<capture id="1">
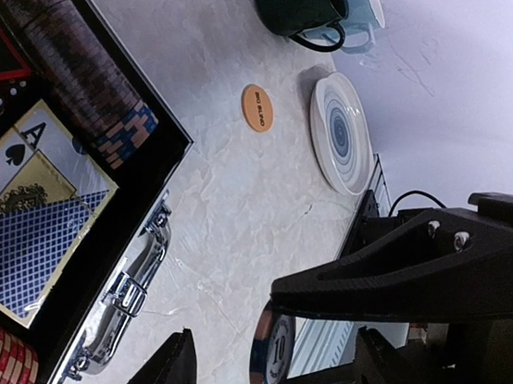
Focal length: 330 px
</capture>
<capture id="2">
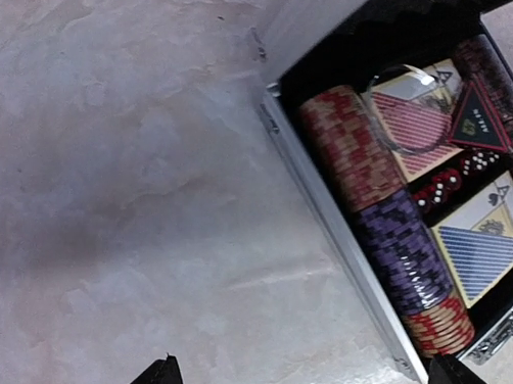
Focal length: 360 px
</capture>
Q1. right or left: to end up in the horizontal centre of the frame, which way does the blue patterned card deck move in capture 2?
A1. left

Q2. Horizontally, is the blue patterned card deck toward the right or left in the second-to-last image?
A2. left

